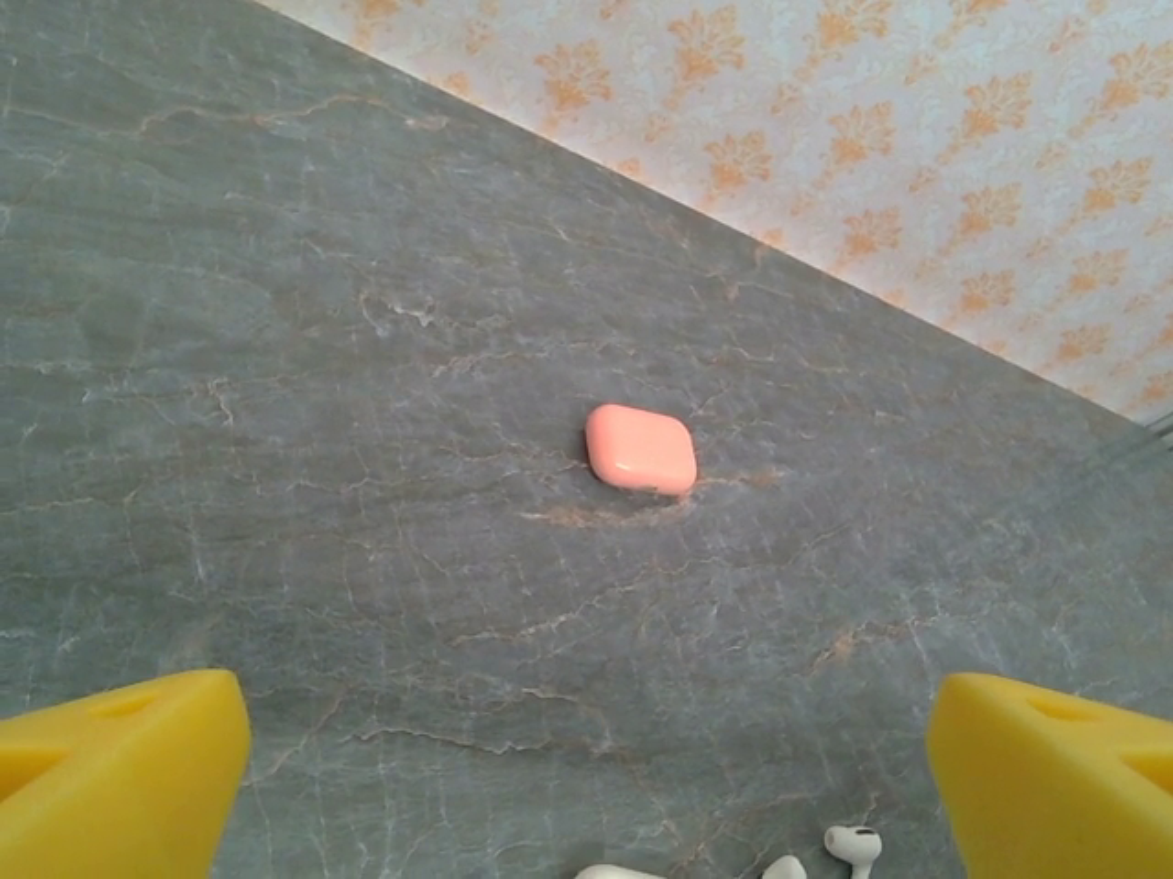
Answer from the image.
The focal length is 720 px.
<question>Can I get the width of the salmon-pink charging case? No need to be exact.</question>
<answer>about 4 centimeters</answer>
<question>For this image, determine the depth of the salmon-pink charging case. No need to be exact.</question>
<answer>about 36 centimeters</answer>
